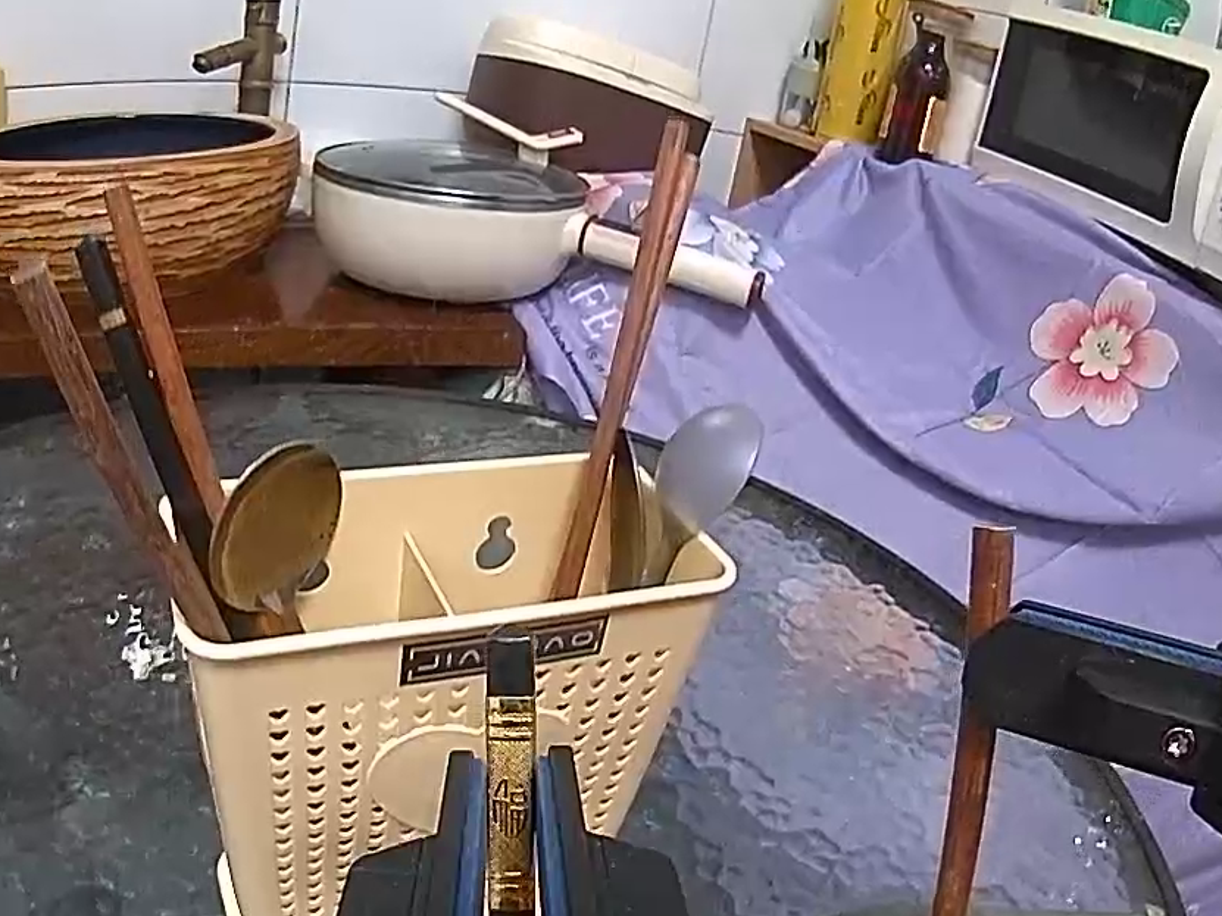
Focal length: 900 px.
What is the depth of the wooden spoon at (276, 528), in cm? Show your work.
Physical size ≈ 4.9 cm
Endpoints: (250, 615), (304, 441)
Apparent size = √((304 - 250)² + (615 - 441)²) = 182 px
Distance from the camera = focal length · physical size / apparent size = 900 · 4.9 / 182 = 24.2 cm
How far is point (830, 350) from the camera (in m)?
0.841
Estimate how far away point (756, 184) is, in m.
1.300
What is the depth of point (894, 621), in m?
0.517
